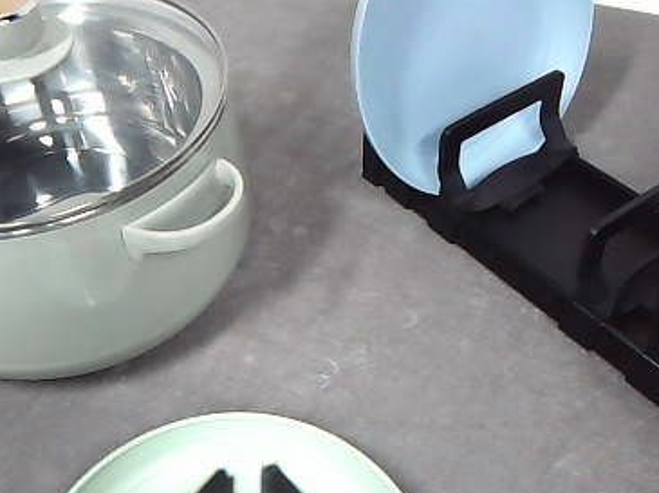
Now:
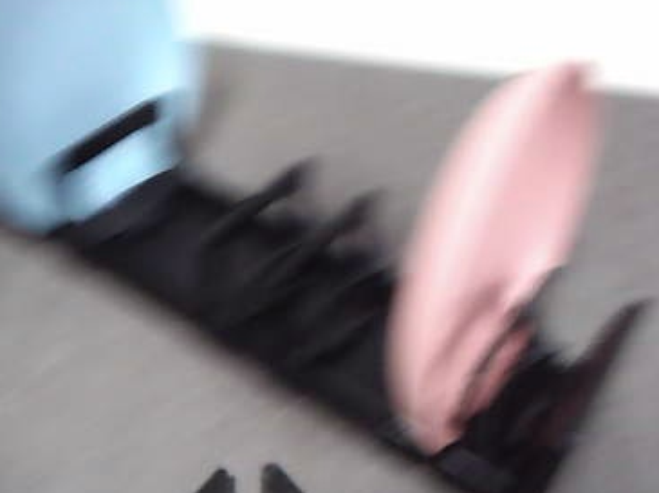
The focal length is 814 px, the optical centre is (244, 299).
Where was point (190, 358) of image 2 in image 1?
[551, 342]
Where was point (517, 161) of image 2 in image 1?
out of view
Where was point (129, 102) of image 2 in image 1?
[523, 75]
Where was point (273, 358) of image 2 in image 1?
[645, 359]
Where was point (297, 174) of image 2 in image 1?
out of view
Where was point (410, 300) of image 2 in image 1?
out of view
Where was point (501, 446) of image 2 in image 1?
out of view
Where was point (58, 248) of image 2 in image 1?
[430, 213]
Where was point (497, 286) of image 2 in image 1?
out of view
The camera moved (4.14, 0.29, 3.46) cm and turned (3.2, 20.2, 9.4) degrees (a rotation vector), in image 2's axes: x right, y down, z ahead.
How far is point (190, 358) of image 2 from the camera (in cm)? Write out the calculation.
Same point in image 1: (551, 342)
Lens distortion: small
Corrected for the turn = (551, 342) rotated by (-3.2, -20.2, -9.4) degrees = (258, 359)
Shift in x = 258 - 190 = 68 px
Pixels from centre = 258 - 244 = 14 px
Depth = (focal length · move right - pixels from centre · move ahead) / shift = (814 · 4.14 - 14 · 3.46) / 68 = (3369.96 - 48.44) / 68 = 3321.52 / 68 = 48.8 cm
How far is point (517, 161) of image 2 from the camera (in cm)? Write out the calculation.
Same point in image 1: out of view, so can't triangulate
Depth ≈ 41.0 cm
